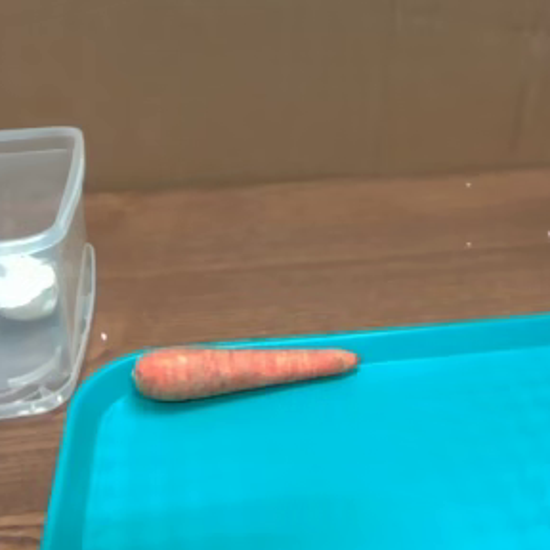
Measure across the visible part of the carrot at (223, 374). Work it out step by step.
Actual size ≈ 11.7 cm
Opposite edges: (134, 374), (340, 374)
Size in the image = 340 - 134 = 206 px
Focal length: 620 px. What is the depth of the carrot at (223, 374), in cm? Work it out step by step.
Distance = focal length × actual size / size in the image = 620 × 11.7 / 206 = 35.2 cm
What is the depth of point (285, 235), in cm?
52.6
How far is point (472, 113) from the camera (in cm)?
61.3
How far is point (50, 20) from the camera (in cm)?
53.2
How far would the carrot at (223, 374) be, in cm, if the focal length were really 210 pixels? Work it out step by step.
Distance = focal length × actual size / size in the image = 210 × 11.7 / 206 = 11.9 cm
